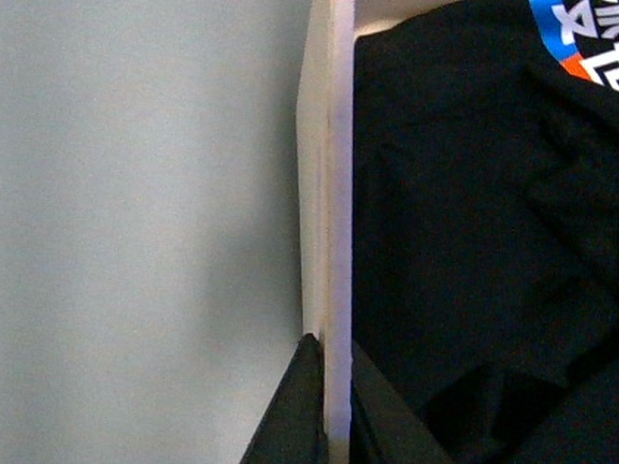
nearer to lens (the surface at (x=541, y=216) / the surface at (x=233, y=60)) ... The surface at (x=541, y=216).
the surface at (x=368, y=131) distance from lens ... 10.8 inches.
the surface at (x=259, y=336) compared to the surface at (x=377, y=143), nearer ... The surface at (x=377, y=143).
depth reading for the surface at (x=103, y=150) ... 13.4 inches.
the surface at (x=27, y=391) to the surface at (x=103, y=150) dist ... 5.8 inches.
line length the surface at (x=233, y=60) to the surface at (x=541, y=216) ... 7.6 inches.
depth reading for the surface at (x=27, y=391) ... 12.7 inches.
